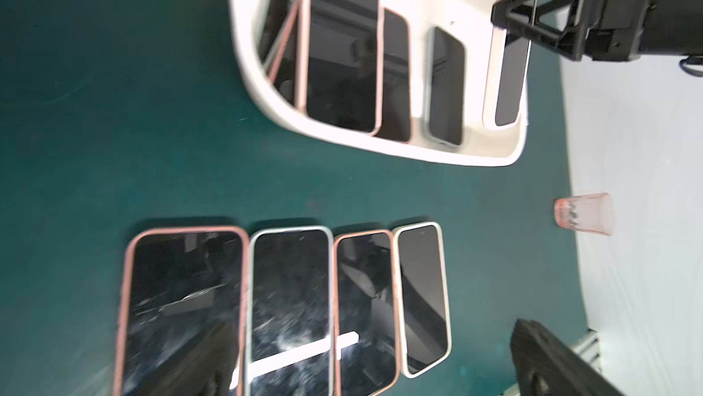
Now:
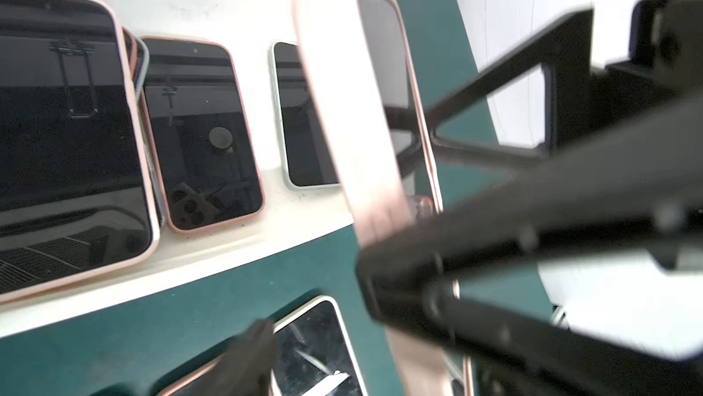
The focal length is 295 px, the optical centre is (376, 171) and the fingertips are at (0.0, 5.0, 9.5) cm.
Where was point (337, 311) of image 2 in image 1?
[439, 235]
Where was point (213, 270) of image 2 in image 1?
[394, 152]
